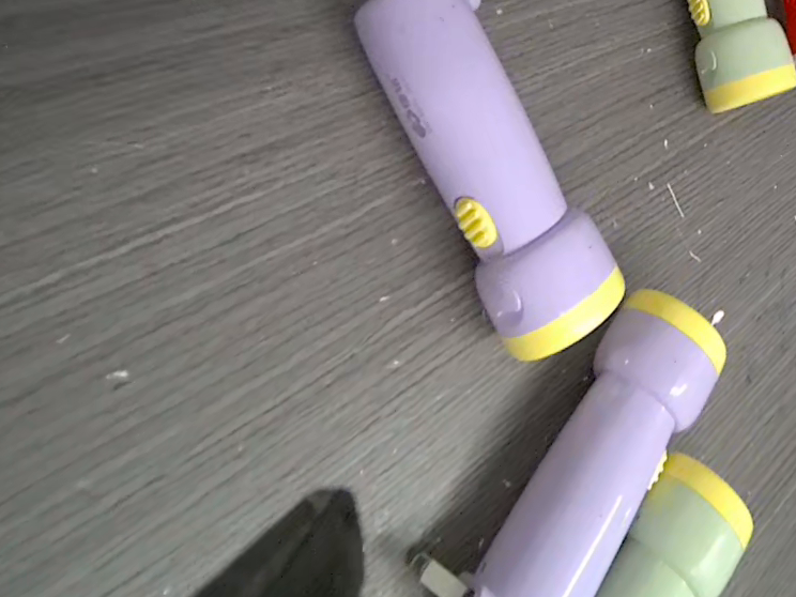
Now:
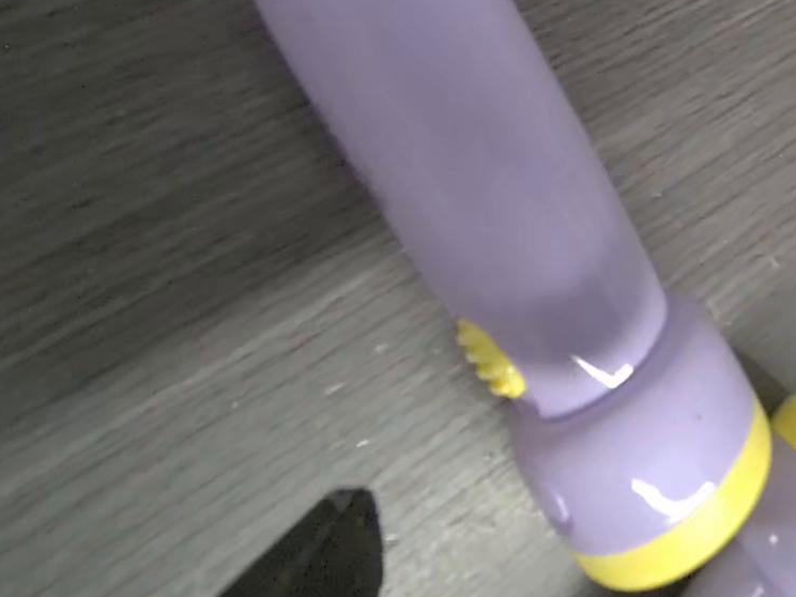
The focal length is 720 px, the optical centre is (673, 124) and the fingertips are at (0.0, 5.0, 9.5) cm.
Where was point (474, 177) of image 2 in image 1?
[470, 118]
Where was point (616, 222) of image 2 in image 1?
[539, 152]
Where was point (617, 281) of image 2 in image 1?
[541, 180]
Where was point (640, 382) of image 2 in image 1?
[552, 232]
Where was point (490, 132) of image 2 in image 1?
[479, 97]
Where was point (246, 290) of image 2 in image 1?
[324, 196]
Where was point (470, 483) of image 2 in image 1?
[443, 334]
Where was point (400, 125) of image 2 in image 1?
[442, 85]
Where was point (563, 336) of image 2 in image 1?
[515, 203]
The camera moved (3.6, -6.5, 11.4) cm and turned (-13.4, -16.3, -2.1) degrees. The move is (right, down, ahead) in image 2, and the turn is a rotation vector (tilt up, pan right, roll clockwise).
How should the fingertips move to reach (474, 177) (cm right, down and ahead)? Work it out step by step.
Match in image 1: (470, 118)
Lens distortion: small
Corrected for the turn = (470, 118) rotated by (13.4, 16.3, 2.1) degrees = (681, -55)
Parallax in y = -55 − 177 = -232 px
Pixels from centre = -55 − 124 = -179 px
Depth = (focal length × move down − pixels from centre × move ahead) ÷ parallax = (720 × (-6.5) − (-179) × 11.4) ÷ (-232) = (-4680 − (-2040.6)) ÷ (-232) = -2639.4 ÷ (-232) = 11.4 cm
Right of the camera = (x − centre x) × depth ÷ focal length = (474 − 673) × 11.4 ÷ 720 = -3.2 cm
Down from the camera = (y − centre y) × depth ÷ focal length = (177 − 124) × 11.4 ÷ 720 = 0.8 cm
Offset = (right, down, depth) − fingertips = (-3.2, 0.8, 11.4) − (0.0, 5.0, 9.5) = (-3.2, -4.2, 1.9) cm
Would the fingertips close on that exact spot? no
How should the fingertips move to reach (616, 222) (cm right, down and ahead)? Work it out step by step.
Match in image 1: (539, 152)
Lens distortion: small
Corrected for the turn = (539, 152) rotated by (13.4, 16.3, 2.1) degrees = (748, -20)
Parallax in y = -20 − 222 = -242 px
Pixels from centre = -20 − 124 = -144 px
Depth = (focal length × move down − pixels from centre × move ahead) ÷ parallax = (720 × (-6.5) − (-144) × 11.4) ÷ (-242) = (-4680 − (-1641.6)) ÷ (-242) = -3038.4 ÷ (-242) = 12.6 cm
Right of the camera = (x − centre x) × depth ÷ focal length = (616 − 673) × 12.6 ÷ 720 = -1.0 cm
Down from the camera = (y − centre y) × depth ÷ focal length = (222 − 124) × 12.6 ÷ 720 = 1.7 cm
Offset = (right, down, depth) − fingertips = (-1.0, 1.7, 12.6) − (0.0, 5.0, 9.5) = (-1.0, -3.3, 3.1) cm
Would the fingertips close on that exact spot? no
